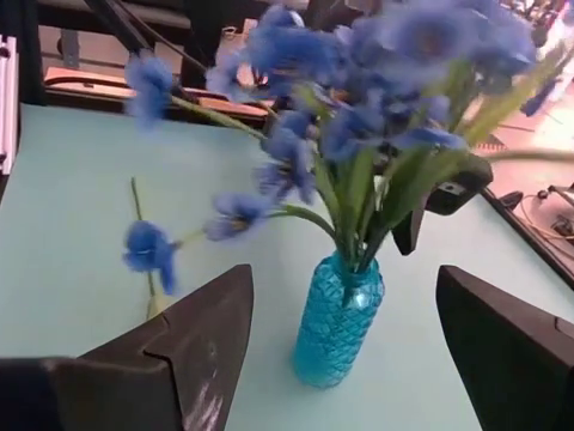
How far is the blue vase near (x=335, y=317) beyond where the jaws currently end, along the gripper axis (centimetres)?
14.2 cm
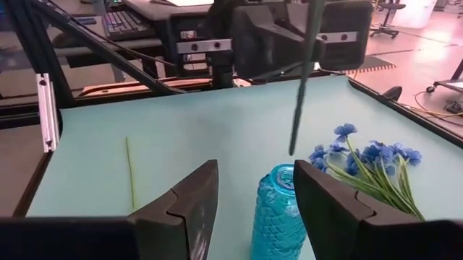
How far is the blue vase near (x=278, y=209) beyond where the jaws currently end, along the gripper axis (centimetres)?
5.8 cm
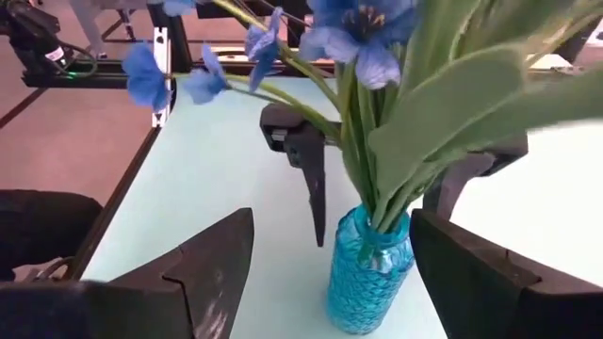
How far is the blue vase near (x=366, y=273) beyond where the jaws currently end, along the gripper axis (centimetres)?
5.7 cm
